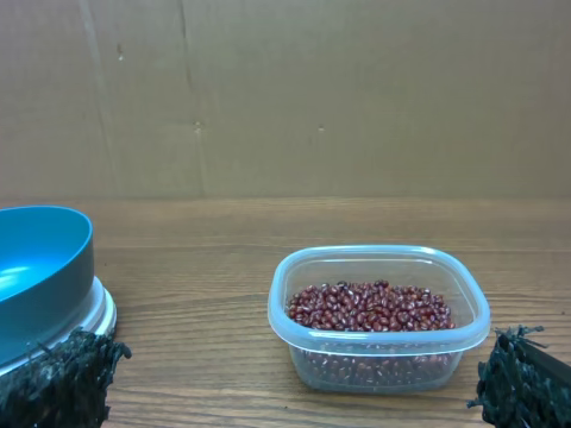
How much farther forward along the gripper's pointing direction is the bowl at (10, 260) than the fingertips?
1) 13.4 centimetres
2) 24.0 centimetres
2
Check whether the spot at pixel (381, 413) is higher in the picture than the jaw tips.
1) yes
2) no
2
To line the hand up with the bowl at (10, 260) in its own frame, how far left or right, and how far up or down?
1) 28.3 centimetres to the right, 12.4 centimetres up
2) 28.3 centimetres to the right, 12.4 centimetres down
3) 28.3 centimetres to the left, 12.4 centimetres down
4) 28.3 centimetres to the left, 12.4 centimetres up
3
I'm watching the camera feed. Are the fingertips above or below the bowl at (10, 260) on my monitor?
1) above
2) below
2
